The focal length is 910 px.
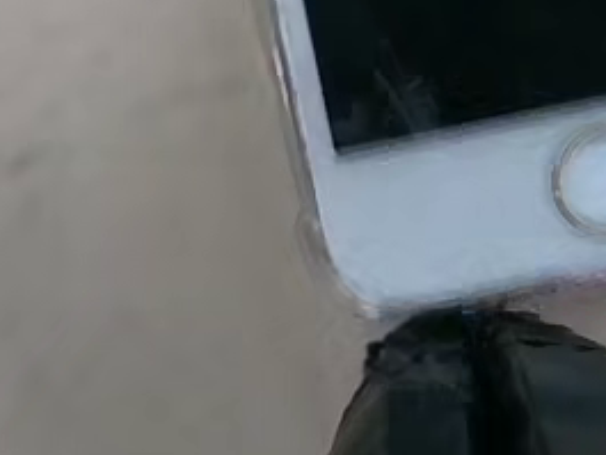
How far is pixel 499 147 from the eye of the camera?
0.299ft

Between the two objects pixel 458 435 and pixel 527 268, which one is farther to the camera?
pixel 527 268

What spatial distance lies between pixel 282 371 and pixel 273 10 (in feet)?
0.128

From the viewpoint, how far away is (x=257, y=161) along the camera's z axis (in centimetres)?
10.3

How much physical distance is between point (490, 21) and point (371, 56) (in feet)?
0.042

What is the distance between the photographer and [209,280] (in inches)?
4.05

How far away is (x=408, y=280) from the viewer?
91 mm

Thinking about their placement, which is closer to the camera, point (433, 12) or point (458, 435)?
point (458, 435)

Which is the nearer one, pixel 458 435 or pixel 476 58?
pixel 458 435

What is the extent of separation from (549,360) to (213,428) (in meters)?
0.041

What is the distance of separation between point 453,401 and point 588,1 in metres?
0.046

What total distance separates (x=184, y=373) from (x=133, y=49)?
0.123 feet

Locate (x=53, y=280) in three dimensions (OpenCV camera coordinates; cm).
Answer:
(-2.8, 0.6, 10.5)

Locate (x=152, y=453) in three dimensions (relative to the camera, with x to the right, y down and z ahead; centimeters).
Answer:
(-1.7, 2.6, 10.2)

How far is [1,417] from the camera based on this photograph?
10.5 cm

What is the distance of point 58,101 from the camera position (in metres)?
0.107

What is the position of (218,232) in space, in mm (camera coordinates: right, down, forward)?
(-9, 1, 103)

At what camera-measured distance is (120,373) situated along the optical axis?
10.3cm

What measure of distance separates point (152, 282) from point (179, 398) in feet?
0.044

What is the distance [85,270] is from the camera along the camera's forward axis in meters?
0.105

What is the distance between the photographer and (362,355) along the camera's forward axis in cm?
10.0
